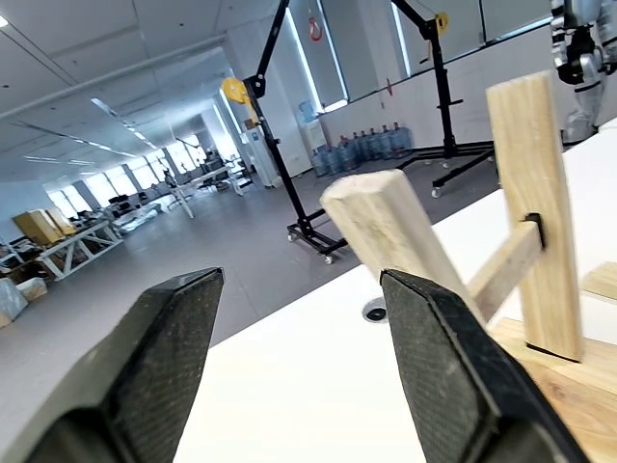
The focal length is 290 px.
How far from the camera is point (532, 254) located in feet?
0.631

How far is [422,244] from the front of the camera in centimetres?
13.0

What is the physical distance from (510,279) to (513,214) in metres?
0.058

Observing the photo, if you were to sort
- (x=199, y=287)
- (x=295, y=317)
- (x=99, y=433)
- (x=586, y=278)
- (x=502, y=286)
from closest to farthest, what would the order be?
(x=99, y=433) → (x=199, y=287) → (x=502, y=286) → (x=586, y=278) → (x=295, y=317)

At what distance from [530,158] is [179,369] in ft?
0.723

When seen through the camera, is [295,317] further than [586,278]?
Yes

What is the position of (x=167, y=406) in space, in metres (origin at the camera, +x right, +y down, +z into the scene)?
(-0.032, 0.034, 0.065)

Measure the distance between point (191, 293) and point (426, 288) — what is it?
6.1 centimetres

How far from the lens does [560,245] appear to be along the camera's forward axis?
197 mm

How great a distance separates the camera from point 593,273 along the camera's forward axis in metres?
0.307

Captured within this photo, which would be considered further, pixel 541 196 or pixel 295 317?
pixel 295 317

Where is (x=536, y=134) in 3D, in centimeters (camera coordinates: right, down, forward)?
(13.5, -7.0, 17.3)

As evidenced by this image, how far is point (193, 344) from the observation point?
7.7cm

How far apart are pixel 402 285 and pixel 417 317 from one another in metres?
0.011

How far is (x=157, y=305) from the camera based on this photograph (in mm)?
67

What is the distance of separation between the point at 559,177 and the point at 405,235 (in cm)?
12.9

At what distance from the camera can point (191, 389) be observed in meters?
0.077

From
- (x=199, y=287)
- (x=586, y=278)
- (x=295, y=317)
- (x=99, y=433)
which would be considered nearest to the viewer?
(x=99, y=433)

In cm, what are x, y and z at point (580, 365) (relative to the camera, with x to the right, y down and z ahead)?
(21.4, 8.9, 22.7)

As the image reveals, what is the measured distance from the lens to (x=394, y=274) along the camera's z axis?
0.090 meters

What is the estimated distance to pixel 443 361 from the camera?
0.198 ft

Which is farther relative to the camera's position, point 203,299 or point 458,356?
point 203,299

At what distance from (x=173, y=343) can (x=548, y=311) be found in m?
0.274
